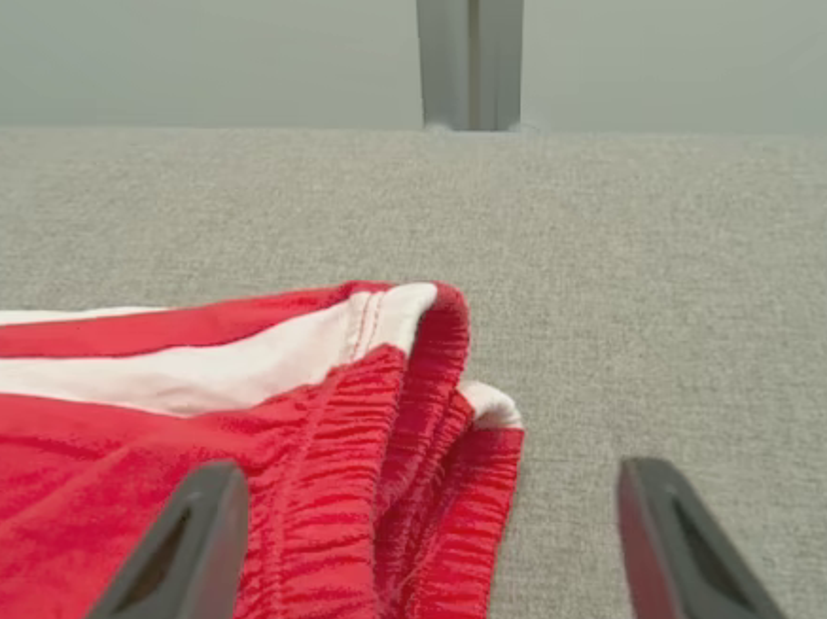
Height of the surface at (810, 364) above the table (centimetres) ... 0.0
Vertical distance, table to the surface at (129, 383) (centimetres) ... 3.9
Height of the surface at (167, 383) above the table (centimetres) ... 4.0
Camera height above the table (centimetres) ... 17.2
